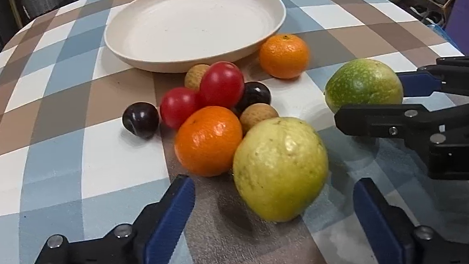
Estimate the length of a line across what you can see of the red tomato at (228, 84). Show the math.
True size ≈ 2.7 cm
Endpoints: (200, 82), (244, 86)
Size in pixels = √((244 − 200)² + (86 − 82)²) = 44 px
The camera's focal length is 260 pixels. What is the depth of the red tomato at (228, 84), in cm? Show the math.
Distance = focal length × true size / size in pixels = 260 × 2.7 / 44 = 16.0 cm
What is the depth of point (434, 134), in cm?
9.2
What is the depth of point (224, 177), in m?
0.152
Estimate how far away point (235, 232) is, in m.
0.130
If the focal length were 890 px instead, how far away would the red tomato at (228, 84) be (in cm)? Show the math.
Distance = focal length × true size / size in pixels = 890 × 2.7 / 44 = 54.6 cm
